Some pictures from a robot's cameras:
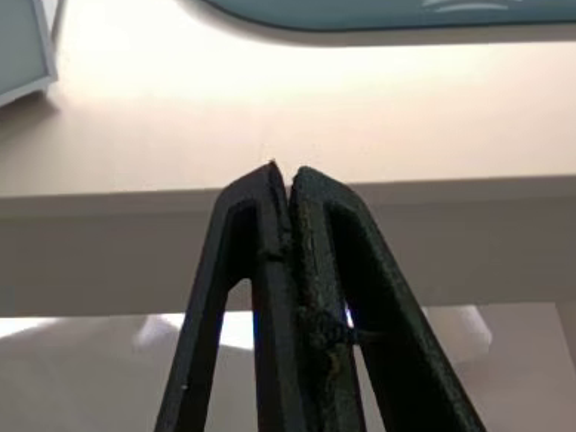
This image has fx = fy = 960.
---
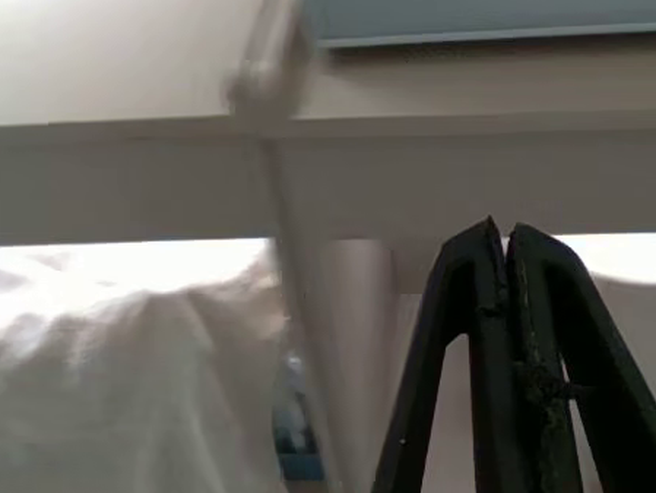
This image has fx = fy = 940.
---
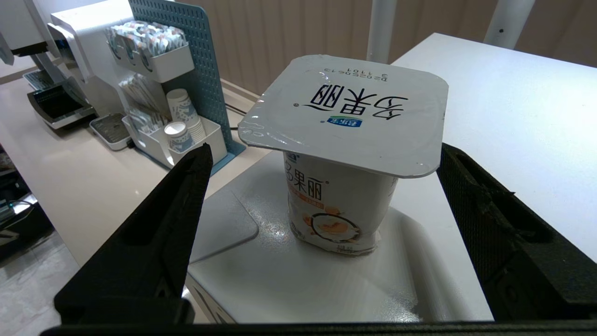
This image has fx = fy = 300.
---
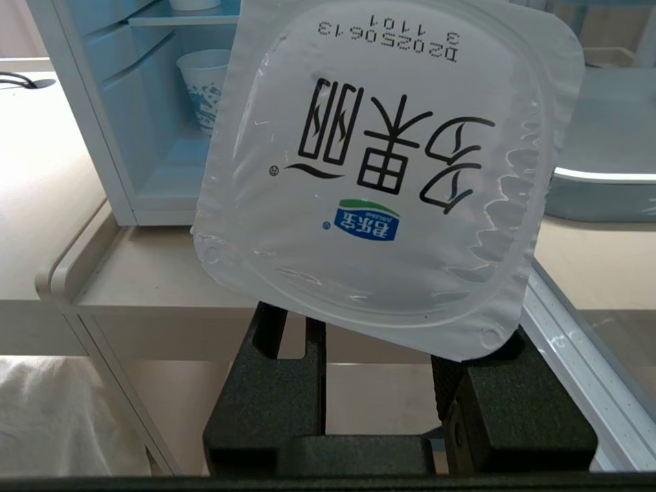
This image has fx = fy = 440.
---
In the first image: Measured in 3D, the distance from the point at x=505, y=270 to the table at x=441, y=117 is nine centimetres.
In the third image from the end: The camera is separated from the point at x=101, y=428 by ninety-six centimetres.
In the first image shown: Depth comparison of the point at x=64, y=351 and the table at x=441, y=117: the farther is the point at x=64, y=351.
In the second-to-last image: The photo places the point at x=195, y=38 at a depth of seventy-one centimetres.
